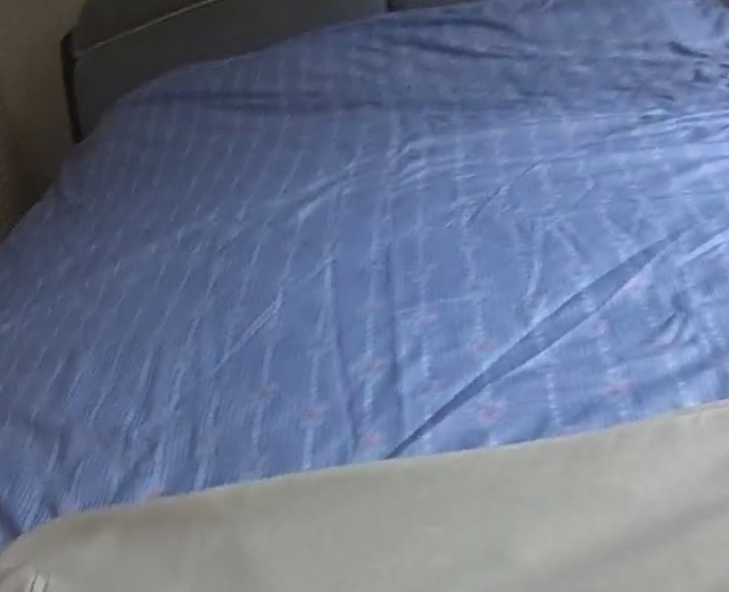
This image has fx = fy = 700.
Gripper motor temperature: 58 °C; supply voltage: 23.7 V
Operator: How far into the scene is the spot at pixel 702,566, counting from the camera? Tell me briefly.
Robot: Depth: 37.6 centimeters.
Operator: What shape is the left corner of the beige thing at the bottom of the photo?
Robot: Rounded
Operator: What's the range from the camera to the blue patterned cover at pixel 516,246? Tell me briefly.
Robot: Approximately 73.2 centimeters.
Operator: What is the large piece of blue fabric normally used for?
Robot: Covering a bed or similar furniture
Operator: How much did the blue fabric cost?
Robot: Can't tell from the photo
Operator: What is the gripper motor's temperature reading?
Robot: 58 °C
